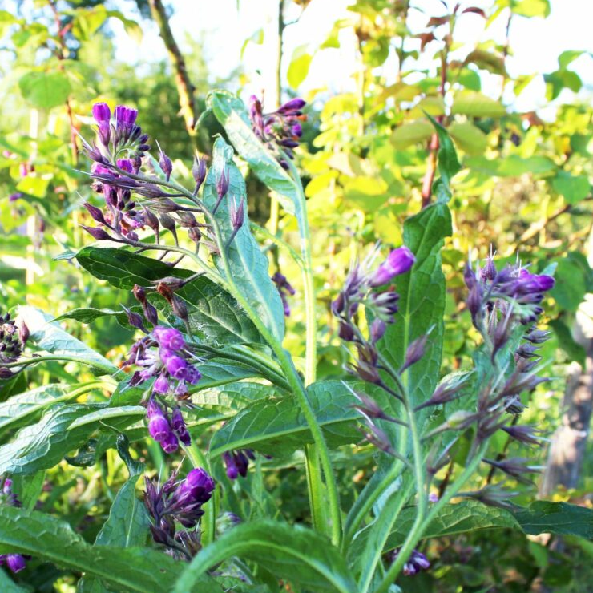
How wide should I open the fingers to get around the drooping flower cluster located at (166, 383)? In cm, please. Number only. 3.4
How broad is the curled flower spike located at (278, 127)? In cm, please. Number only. 3.4
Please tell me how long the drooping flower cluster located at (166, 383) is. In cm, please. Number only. 6.2
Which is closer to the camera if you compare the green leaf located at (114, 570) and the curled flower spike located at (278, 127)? green leaf
